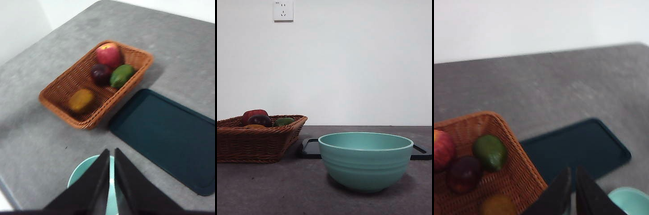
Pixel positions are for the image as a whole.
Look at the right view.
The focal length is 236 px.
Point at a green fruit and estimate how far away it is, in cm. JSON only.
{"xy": [490, 152], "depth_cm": 44.9}
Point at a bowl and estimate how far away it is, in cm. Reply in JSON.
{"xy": [640, 213], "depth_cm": 47.4}
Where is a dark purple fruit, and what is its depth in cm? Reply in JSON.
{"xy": [464, 174], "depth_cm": 40.2}
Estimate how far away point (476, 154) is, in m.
0.46
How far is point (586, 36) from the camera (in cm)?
96.1
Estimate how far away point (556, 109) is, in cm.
67.5
